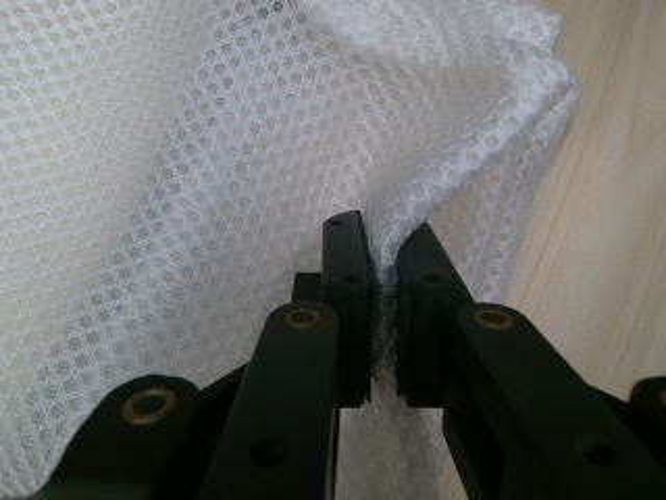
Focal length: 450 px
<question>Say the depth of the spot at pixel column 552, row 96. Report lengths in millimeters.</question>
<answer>104 millimeters</answer>
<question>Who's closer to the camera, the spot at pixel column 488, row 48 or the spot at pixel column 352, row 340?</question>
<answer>the spot at pixel column 352, row 340</answer>
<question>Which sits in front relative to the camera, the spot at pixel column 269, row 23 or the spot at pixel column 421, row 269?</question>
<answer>the spot at pixel column 421, row 269</answer>
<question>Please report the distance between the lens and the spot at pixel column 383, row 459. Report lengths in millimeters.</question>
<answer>95 millimeters</answer>
